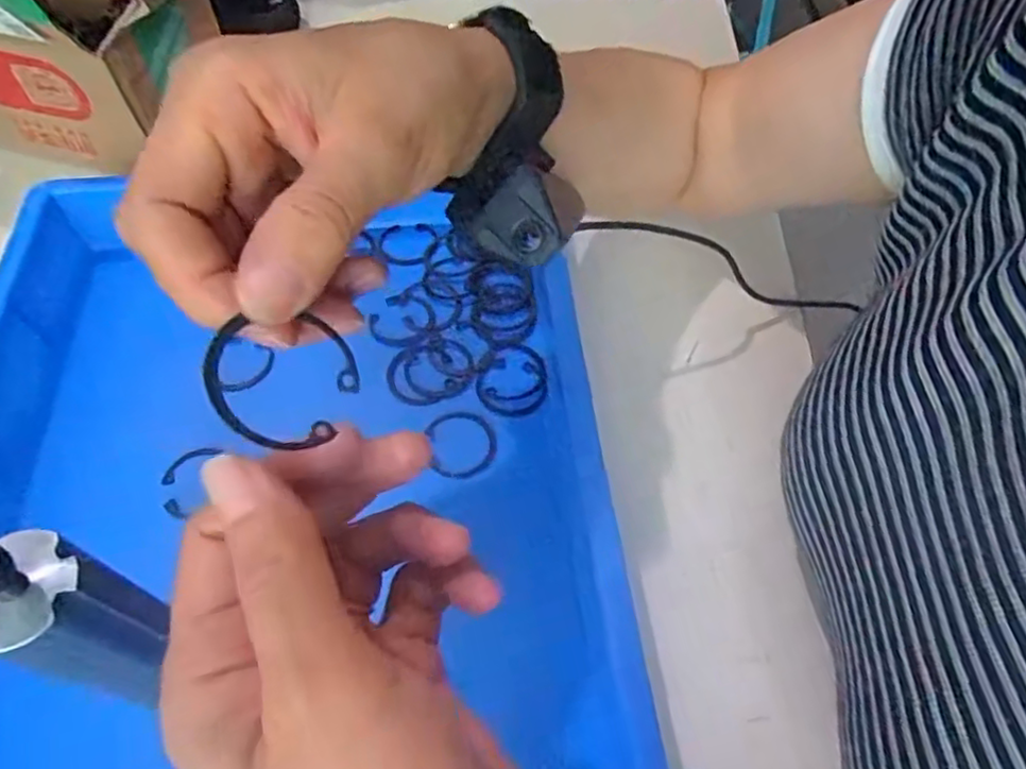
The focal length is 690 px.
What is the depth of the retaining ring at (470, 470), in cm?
34.0
